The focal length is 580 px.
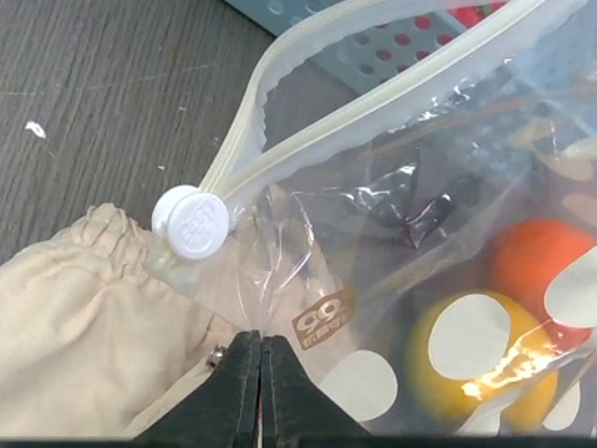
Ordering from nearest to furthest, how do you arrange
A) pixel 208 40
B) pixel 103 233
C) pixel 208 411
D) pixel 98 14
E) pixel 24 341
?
pixel 208 411 < pixel 24 341 < pixel 103 233 < pixel 98 14 < pixel 208 40

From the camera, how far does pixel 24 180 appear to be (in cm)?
24.2

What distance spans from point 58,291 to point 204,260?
9.1cm

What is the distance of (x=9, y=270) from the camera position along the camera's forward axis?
19.8 cm

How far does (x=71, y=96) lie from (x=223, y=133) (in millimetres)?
75

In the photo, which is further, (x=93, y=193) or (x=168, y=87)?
(x=168, y=87)

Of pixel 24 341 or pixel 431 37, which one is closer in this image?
pixel 24 341

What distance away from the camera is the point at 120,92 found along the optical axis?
0.28 metres

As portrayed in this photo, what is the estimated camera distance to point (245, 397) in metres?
0.10

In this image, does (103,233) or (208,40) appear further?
(208,40)

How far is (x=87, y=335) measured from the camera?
7.85 inches

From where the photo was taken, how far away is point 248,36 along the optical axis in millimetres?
327

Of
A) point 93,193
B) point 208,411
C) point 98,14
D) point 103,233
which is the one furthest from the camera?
point 98,14

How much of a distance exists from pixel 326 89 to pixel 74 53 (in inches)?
5.39

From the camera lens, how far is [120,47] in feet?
0.93

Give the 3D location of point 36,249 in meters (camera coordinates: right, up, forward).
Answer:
(-0.097, -0.009, 0.208)

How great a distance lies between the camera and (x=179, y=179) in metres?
0.28

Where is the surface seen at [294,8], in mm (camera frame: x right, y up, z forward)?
(-3, 110, 308)

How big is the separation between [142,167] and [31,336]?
0.346ft

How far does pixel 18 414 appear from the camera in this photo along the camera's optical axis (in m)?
0.19

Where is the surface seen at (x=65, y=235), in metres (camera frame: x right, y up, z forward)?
(-0.090, -0.004, 0.220)

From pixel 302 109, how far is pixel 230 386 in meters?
0.24

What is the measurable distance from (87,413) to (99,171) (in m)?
0.11
